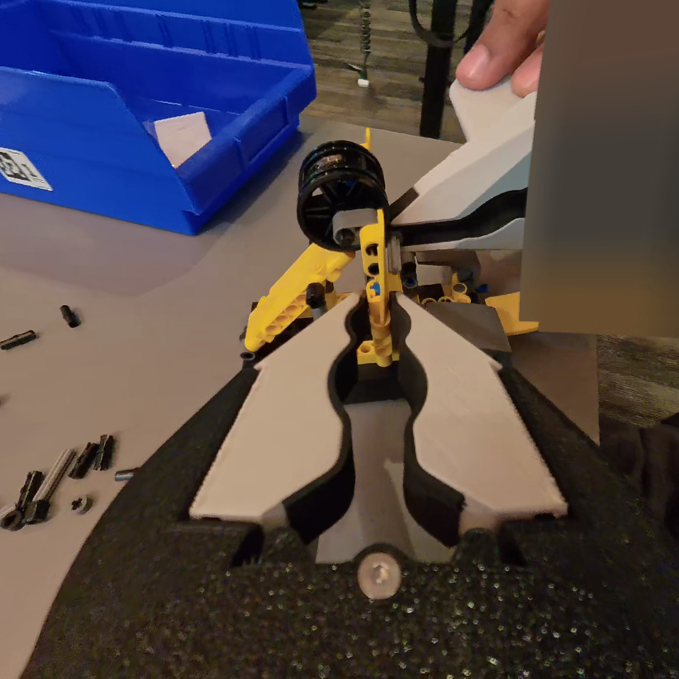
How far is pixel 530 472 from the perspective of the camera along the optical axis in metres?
0.067

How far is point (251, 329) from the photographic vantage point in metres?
0.185

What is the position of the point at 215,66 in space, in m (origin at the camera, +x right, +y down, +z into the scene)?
(-0.115, -0.262, 0.377)

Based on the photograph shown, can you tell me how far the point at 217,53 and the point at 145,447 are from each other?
367mm

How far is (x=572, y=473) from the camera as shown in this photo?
6.6cm

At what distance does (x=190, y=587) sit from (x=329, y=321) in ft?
0.240

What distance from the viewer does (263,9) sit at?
32.8 cm

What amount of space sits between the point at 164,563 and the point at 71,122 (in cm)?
26.3

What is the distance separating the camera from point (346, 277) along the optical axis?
0.257m

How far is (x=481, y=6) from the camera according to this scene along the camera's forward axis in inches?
70.31

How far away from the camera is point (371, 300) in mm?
132

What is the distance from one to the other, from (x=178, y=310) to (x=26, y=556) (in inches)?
5.25

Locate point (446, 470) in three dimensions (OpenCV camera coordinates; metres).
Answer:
(0.020, 0.024, 0.069)

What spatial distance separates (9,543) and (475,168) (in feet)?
0.768

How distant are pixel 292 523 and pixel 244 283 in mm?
211

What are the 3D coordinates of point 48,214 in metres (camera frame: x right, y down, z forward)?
(-0.216, -0.095, 0.315)

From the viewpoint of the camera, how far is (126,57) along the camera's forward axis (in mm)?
408

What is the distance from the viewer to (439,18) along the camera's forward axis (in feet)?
3.841
